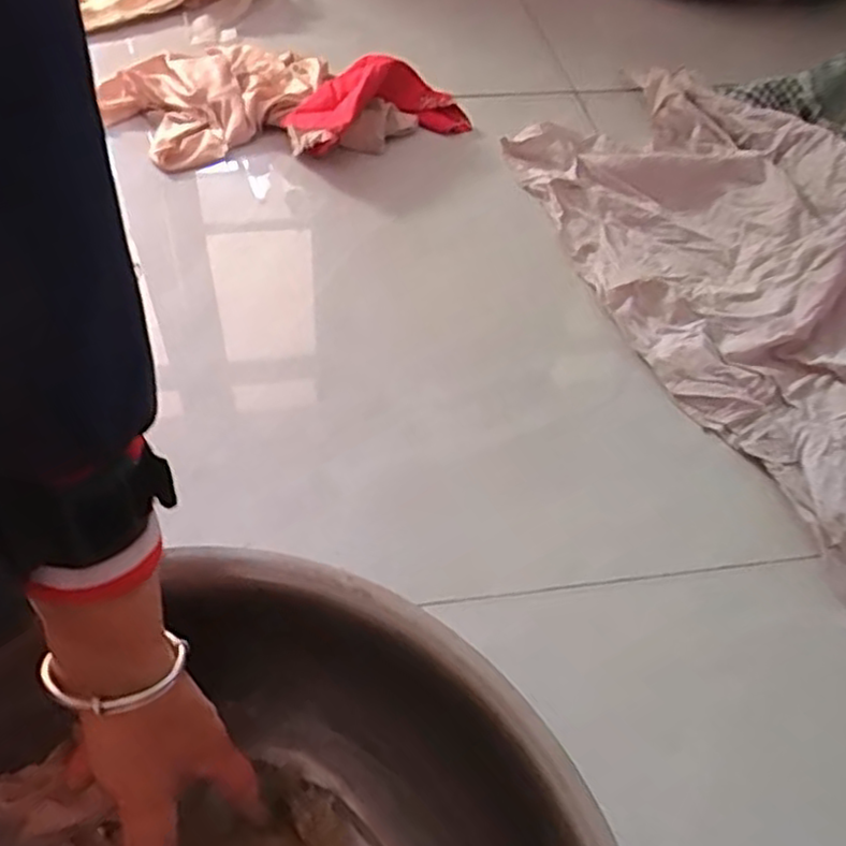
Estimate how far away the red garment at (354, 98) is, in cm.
78.5
